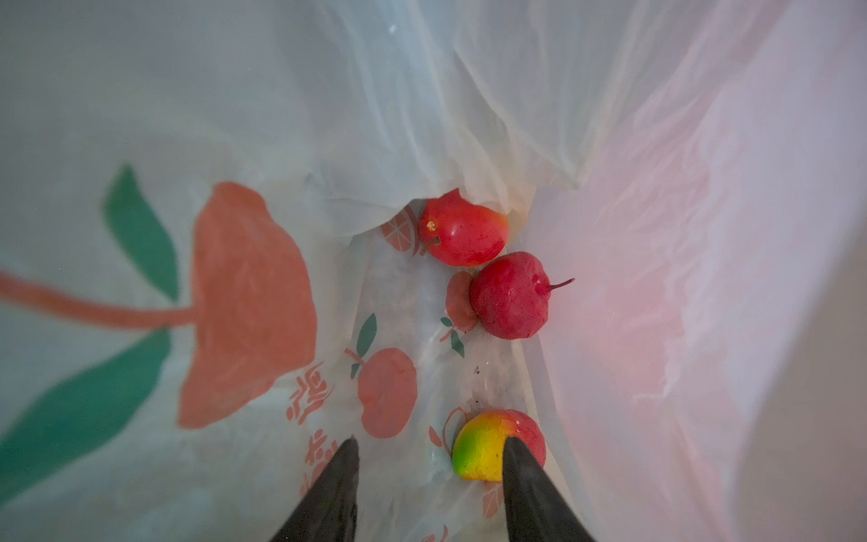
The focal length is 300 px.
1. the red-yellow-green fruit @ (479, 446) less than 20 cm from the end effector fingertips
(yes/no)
Yes
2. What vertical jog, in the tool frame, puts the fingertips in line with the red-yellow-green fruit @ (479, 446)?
10.5 cm down
